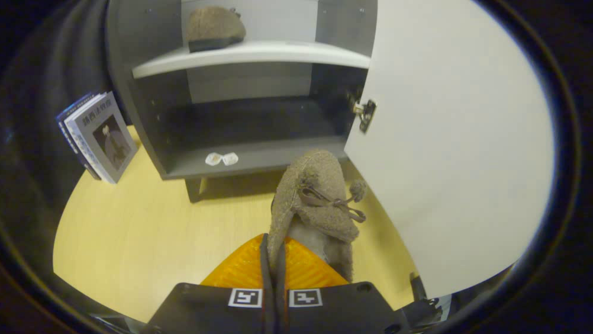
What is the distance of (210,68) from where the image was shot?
1.359 ft

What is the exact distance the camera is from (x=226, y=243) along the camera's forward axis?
1.078ft

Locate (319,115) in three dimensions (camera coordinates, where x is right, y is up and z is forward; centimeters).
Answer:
(6.0, 14.9, 47.7)

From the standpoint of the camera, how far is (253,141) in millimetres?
368

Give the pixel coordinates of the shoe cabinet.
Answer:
(152, 61)

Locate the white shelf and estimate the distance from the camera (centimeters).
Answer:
[253, 53], 18.0 centimeters

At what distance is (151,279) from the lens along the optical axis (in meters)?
0.23

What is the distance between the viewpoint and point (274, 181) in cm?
45.7

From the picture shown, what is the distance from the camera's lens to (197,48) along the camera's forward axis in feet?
0.58

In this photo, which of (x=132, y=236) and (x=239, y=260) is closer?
(x=239, y=260)

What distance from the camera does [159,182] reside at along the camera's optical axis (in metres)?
0.40

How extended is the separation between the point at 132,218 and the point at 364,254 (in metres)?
0.52

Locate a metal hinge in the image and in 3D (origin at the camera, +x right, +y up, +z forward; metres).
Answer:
[364, 113], at (0.113, 0.098, 0.291)

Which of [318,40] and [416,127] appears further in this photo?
[318,40]

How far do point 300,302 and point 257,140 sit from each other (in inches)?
13.55

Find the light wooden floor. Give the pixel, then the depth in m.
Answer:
(141, 238), 0.284 m

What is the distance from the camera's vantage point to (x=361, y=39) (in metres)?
0.25

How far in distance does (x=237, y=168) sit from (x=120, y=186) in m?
0.38

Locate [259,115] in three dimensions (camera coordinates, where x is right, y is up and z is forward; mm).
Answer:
(-87, 141, 445)

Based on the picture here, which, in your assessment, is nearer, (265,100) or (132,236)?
(132,236)

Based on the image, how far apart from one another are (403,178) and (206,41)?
331 millimetres

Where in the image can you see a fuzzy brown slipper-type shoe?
[313,202]
